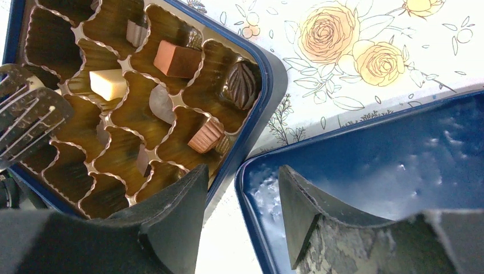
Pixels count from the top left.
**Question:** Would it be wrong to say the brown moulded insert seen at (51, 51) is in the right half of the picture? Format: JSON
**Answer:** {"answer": "yes"}

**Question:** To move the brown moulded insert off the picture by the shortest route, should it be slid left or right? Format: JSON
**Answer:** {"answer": "left"}

